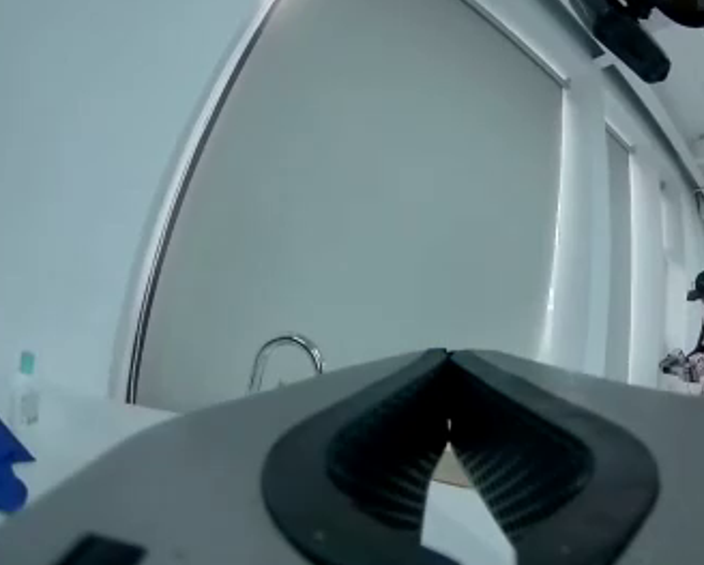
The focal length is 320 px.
measured distance the surface at (x=666, y=127) to the surface at (x=619, y=321): 1.66 m
farther of the surface at (x=679, y=321) and the surface at (x=619, y=321): the surface at (x=679, y=321)
camera depth of the surface at (x=666, y=127): 1.58 m
distance the surface at (x=679, y=321) to the surface at (x=179, y=254): 3.47 m
distance from the surface at (x=258, y=278) to the surface at (x=655, y=102): 2.66 m
farther from camera (the surface at (x=655, y=102) vs the surface at (x=179, y=254)): the surface at (x=655, y=102)
closer to viewer the surface at (x=505, y=209) vs the surface at (x=258, y=278): the surface at (x=258, y=278)
